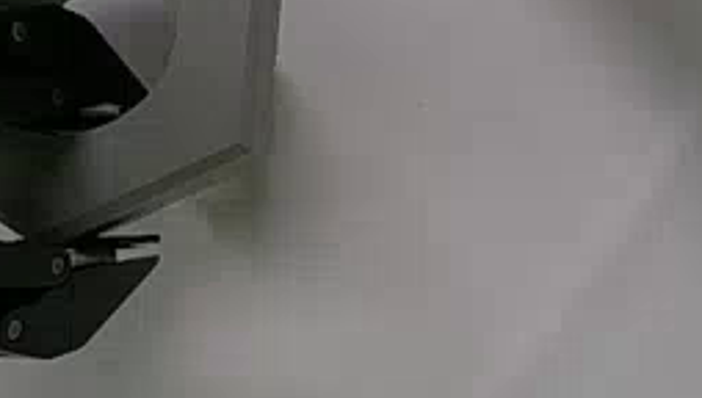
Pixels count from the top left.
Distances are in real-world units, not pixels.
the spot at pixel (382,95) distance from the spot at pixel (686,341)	171 mm
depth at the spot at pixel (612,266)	249 mm
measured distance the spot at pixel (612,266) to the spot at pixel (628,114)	68 mm
